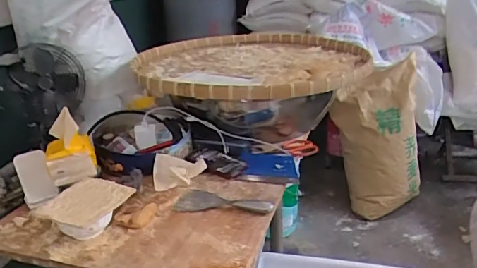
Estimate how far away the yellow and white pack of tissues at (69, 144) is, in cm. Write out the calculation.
Edge pixels: (63, 107), (85, 178)
Actual span ~ 17.8 cm
Span in the image = sqrt((85 - 63)**2 + (178 - 107)**2) = 74 px
Focal length ~ 440 px
Depth = focal length * actual span / span in the image = 440 * 17.8 / 74 = 105.8 cm
